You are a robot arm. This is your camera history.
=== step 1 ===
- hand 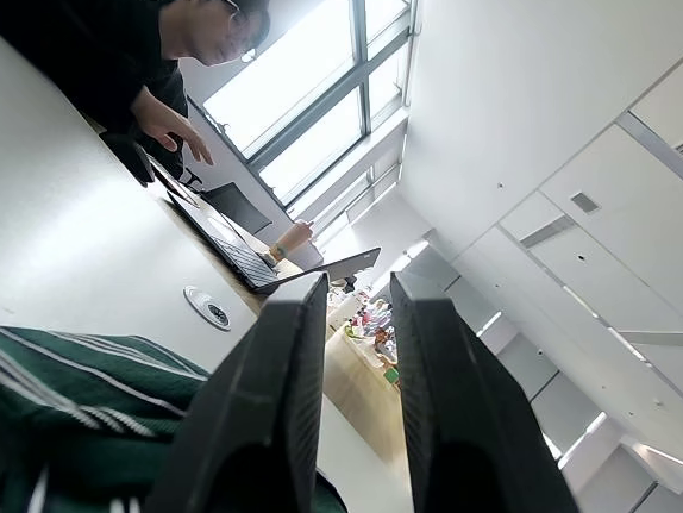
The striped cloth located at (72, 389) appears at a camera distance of 6 inches.
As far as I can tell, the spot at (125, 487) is 5 inches from the camera.
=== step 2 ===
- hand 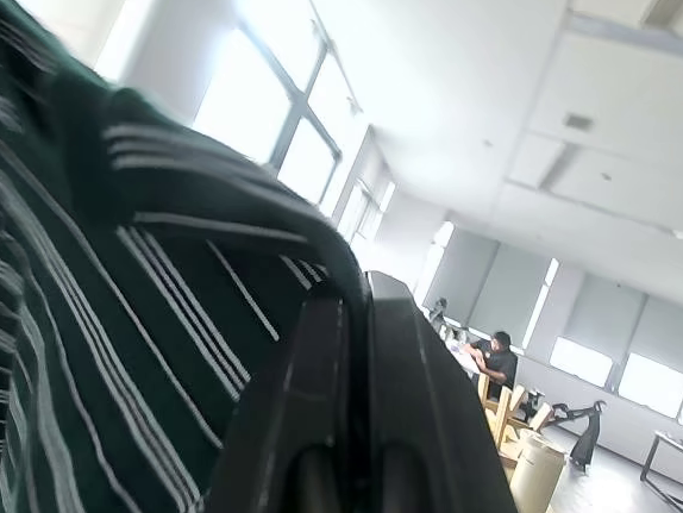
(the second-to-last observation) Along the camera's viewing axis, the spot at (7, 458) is 4 inches out.
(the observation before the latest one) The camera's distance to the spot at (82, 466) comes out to 5 inches.
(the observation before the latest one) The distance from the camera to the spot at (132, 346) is 9 inches.
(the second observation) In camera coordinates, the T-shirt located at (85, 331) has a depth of 5 inches.
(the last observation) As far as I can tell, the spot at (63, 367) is 5 inches from the camera.
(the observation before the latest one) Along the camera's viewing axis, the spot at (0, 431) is 5 inches out.
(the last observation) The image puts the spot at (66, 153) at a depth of 5 inches.
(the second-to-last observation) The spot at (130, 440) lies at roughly 6 inches from the camera.
